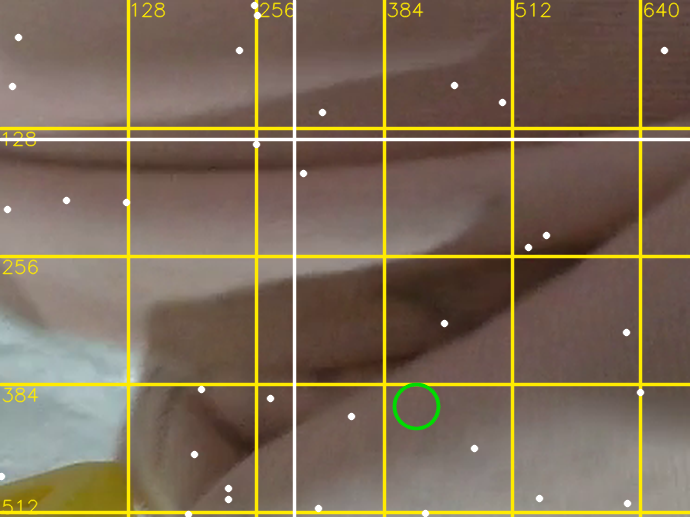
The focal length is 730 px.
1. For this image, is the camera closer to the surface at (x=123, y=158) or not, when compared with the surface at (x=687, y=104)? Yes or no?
No
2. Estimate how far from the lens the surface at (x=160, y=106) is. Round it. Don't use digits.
Ten centimetres
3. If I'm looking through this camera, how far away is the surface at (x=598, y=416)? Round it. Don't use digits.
Seven centimetres
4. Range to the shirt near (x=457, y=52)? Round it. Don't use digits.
Nine centimetres
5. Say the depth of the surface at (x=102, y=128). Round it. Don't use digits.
Eleven centimetres
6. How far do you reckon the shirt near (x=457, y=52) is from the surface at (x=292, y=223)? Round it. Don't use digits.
Three centimetres
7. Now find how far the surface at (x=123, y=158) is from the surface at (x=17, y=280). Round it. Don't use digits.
Four centimetres
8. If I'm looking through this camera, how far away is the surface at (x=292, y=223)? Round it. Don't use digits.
Ten centimetres
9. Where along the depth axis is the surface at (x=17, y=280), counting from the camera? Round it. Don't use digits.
Thirteen centimetres
